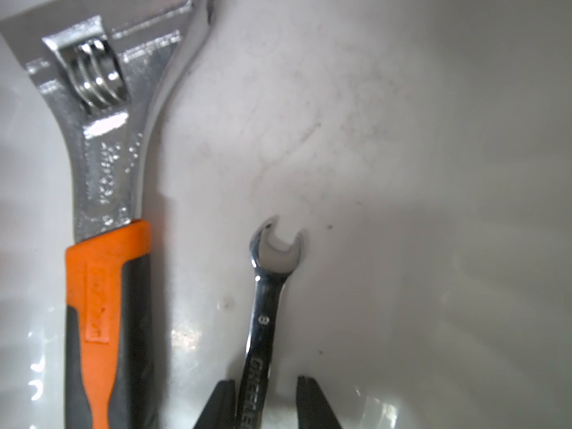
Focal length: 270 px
Input: how far is the small silver wrench away from the gripper tips
In cm, please. A rough figure will do. Answer in JSON.
Output: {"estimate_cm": 4}
